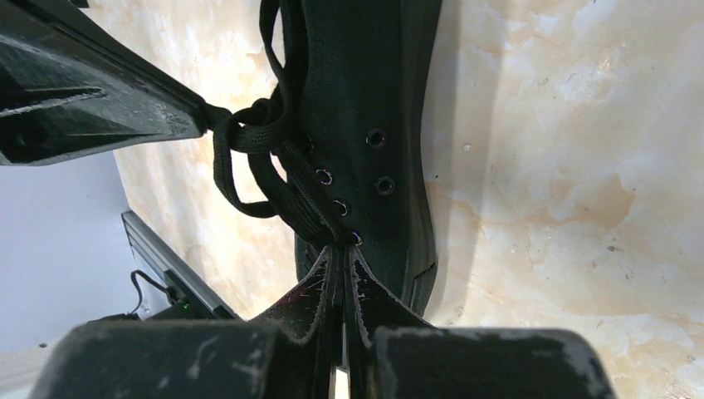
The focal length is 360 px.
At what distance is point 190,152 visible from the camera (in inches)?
14.77

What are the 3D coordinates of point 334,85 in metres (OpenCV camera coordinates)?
(-0.006, -0.041, 0.127)

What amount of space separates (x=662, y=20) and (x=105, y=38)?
18.6 centimetres

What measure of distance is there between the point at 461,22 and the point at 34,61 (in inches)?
6.24

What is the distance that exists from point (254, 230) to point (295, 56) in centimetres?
23.0

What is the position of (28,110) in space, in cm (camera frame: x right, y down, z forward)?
(-12.2, -3.5, 13.4)

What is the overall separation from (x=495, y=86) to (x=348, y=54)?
0.062 metres

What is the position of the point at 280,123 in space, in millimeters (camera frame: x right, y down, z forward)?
(-26, -28, 129)

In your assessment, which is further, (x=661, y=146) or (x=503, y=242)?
(x=503, y=242)

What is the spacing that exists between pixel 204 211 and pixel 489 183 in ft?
1.099

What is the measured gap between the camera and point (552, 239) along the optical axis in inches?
5.78

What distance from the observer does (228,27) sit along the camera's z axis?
0.833ft

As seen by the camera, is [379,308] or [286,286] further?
[286,286]

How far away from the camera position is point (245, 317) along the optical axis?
1.404 feet

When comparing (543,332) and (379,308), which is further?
(379,308)

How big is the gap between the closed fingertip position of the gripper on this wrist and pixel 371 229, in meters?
0.016

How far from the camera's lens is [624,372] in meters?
0.144

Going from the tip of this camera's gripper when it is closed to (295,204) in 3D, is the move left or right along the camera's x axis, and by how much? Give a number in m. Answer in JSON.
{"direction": "left", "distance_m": 0.018}

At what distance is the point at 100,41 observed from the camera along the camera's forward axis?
13.2 cm

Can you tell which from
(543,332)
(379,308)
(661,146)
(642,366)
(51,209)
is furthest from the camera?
(51,209)

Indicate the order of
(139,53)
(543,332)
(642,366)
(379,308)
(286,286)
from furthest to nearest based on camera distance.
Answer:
(139,53) > (286,286) > (642,366) > (379,308) > (543,332)

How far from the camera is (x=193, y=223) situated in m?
0.440

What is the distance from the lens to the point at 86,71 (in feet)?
0.414

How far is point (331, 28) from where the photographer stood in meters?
0.119

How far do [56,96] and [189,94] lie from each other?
1.90 inches

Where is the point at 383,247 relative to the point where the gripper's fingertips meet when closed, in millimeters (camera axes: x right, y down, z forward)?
(18, -1, 8)

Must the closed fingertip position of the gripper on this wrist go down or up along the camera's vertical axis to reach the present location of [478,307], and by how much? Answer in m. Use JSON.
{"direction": "down", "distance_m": 0.034}
